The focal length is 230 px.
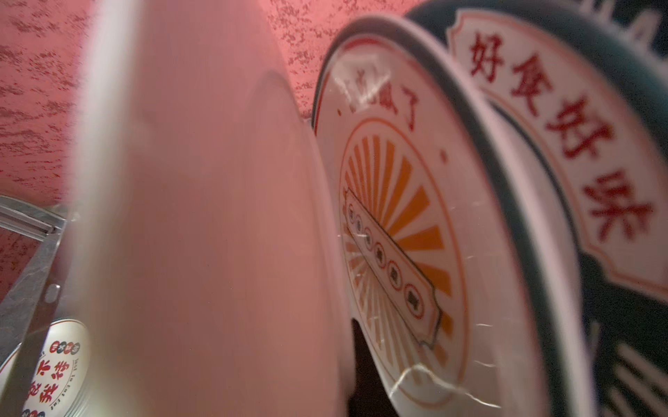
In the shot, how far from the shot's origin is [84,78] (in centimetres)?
29.0

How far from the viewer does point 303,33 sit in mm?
244

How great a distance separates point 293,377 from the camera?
12.1cm

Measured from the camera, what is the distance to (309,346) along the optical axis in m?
0.115

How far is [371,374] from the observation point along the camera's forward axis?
6.8 centimetres

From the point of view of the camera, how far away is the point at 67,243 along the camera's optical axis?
17.8cm

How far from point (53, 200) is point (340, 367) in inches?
31.86

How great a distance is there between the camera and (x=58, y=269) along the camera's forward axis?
0.168 m

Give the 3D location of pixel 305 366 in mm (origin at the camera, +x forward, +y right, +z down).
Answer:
(121, -12, 78)

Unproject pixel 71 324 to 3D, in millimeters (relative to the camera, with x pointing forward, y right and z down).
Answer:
(456, -505, 219)

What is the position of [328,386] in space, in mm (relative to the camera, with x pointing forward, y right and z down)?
(71, 0, 52)

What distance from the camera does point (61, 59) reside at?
271mm

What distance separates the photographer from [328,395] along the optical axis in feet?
0.227
